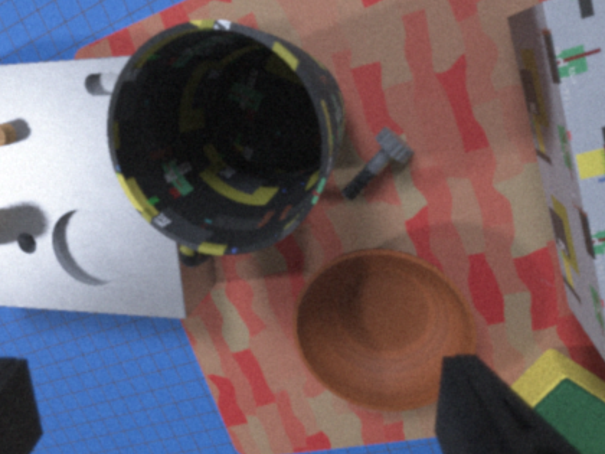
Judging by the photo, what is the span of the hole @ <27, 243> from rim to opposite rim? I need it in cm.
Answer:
1.5 centimetres
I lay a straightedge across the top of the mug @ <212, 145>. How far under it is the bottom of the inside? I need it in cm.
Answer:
11.6 centimetres
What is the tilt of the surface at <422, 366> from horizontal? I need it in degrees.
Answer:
45°
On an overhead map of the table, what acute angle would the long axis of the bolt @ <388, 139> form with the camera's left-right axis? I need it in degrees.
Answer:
50°
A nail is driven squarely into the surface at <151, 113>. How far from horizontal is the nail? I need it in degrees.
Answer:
2°
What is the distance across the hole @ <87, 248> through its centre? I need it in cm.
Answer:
5.3 centimetres
